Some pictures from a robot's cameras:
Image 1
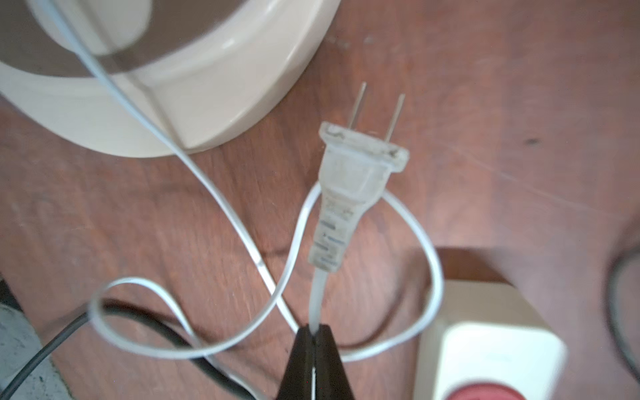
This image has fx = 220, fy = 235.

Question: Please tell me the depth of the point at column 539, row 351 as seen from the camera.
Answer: roughly 0.092 metres

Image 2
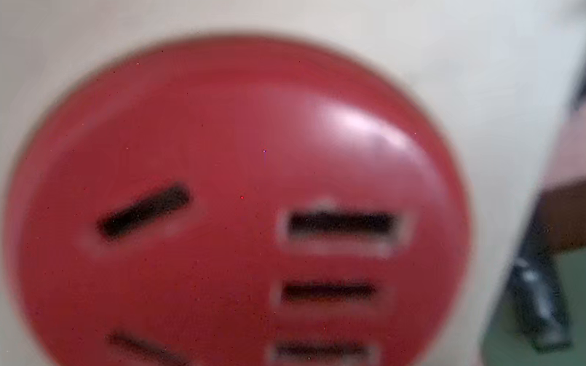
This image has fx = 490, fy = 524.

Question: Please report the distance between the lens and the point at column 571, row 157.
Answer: roughly 0.085 metres

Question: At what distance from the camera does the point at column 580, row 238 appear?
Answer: roughly 0.094 metres

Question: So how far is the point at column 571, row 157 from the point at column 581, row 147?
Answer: roughly 0.002 metres

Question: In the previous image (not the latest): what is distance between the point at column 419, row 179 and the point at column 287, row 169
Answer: roughly 0.067 metres

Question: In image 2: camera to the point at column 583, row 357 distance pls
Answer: roughly 0.082 metres

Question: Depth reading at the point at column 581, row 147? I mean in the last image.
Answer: roughly 0.084 metres

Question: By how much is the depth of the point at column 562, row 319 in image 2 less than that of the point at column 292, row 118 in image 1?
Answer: 0.028 metres

